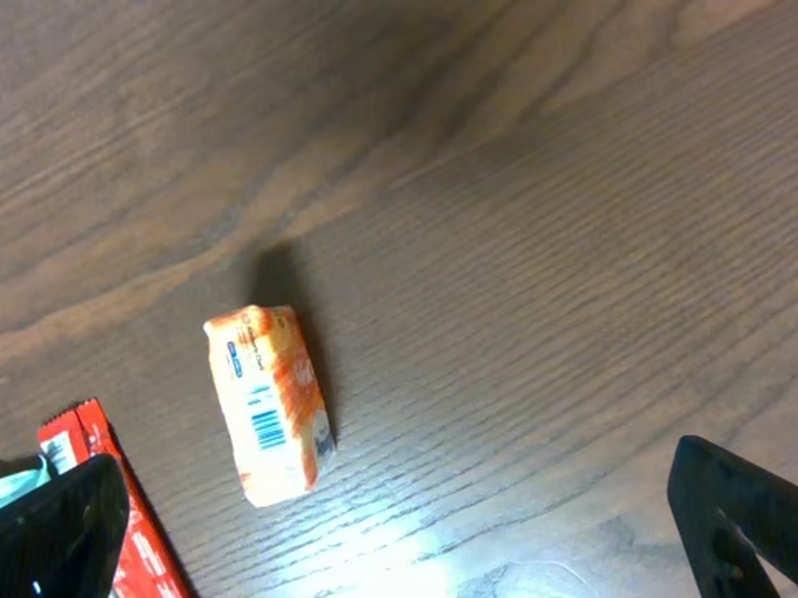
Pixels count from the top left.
**Does the small orange tissue pack at pixel <270, 397> sit on the left-hand side of the gripper in this picture? True or false?**
true

**How much does the wrist need to advance for the fingertips to be even with the small orange tissue pack at pixel <270, 397>?**
98 mm

